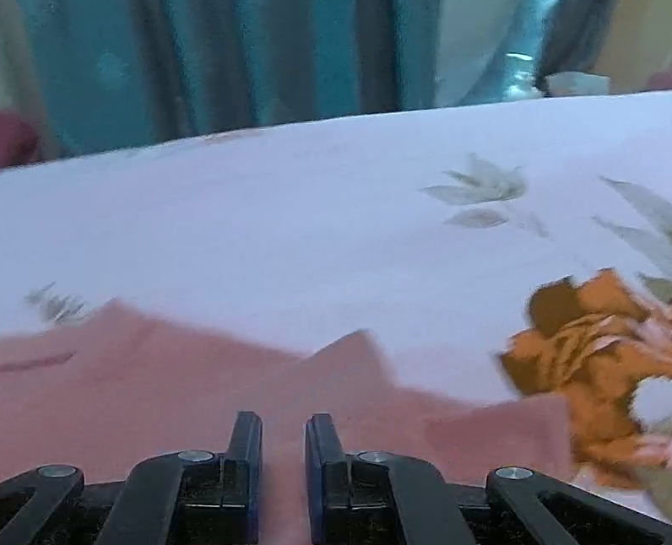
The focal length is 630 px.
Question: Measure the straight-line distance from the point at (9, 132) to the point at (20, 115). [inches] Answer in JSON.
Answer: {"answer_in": 3.2}

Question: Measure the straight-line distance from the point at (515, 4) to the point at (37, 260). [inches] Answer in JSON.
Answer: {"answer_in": 43.1}

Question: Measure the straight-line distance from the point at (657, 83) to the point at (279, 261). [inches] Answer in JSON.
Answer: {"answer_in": 45.2}

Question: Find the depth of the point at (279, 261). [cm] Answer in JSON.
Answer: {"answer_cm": 30.3}

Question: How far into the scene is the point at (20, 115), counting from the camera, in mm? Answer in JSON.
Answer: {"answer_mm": 1291}

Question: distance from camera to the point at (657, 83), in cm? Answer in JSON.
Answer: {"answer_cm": 113.5}

